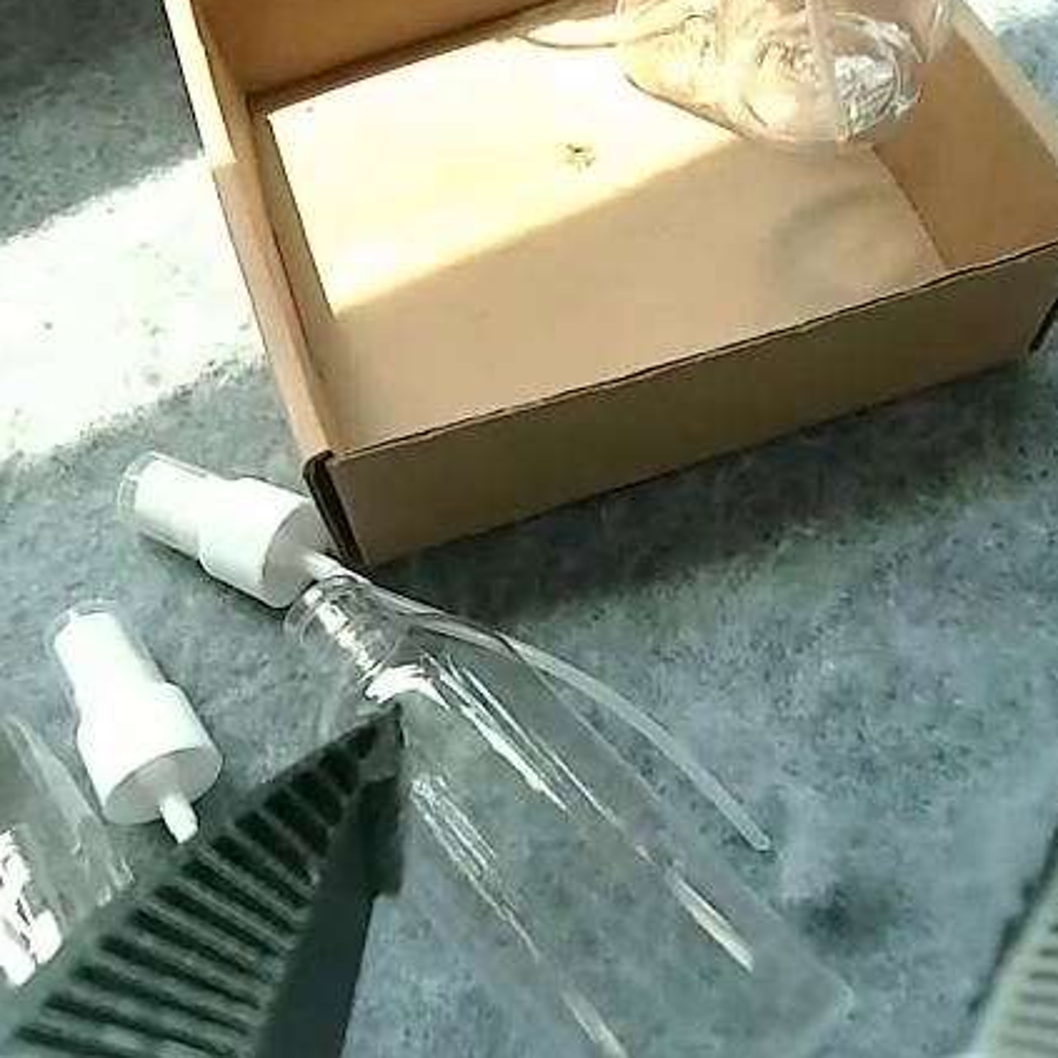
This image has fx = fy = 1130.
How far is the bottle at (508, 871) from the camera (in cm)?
20.7
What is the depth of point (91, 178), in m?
0.301
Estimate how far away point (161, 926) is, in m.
0.097
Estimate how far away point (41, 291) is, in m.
0.285
